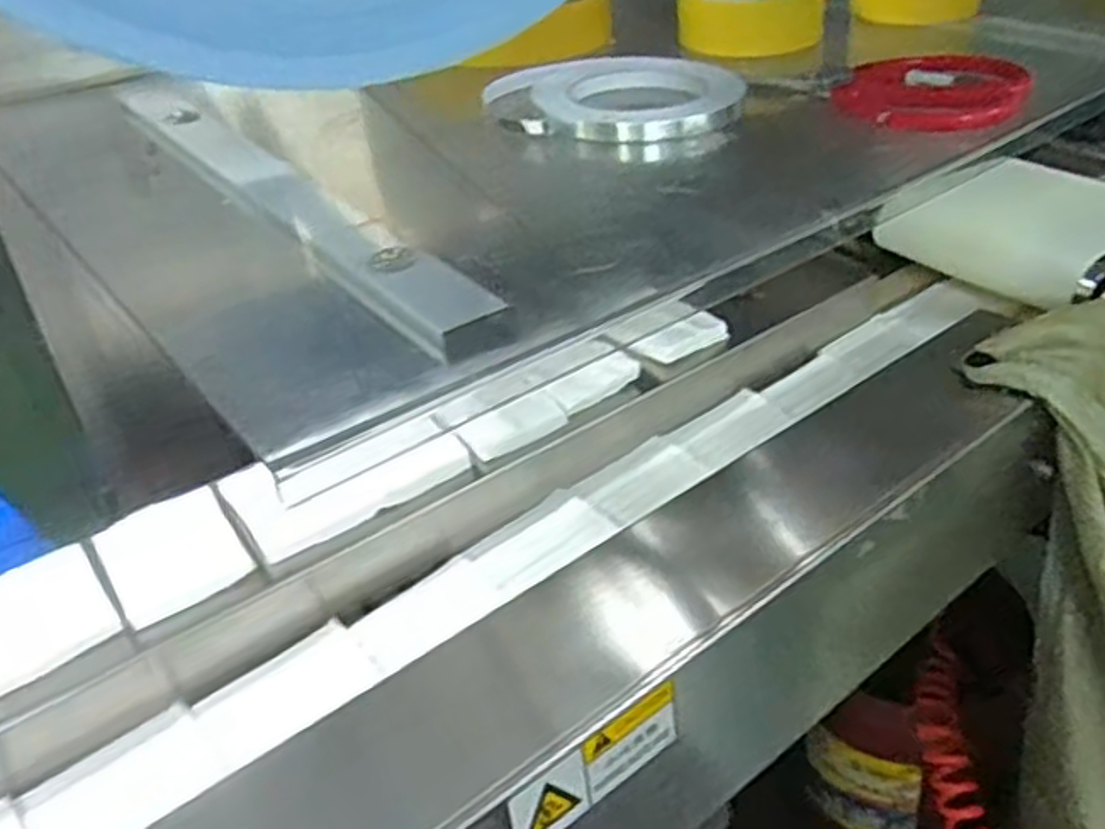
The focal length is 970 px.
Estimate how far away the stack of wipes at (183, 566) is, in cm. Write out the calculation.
Edges: (112, 586), (232, 525)
Physical span ≈ 8.1 cm
Apparent span = sqrt((232 - 112)^2 + (586 - 525)^2) = 135 px
Depth = focal length * physical span / apparent span = 970 * 8.1 / 135 = 58.2 cm
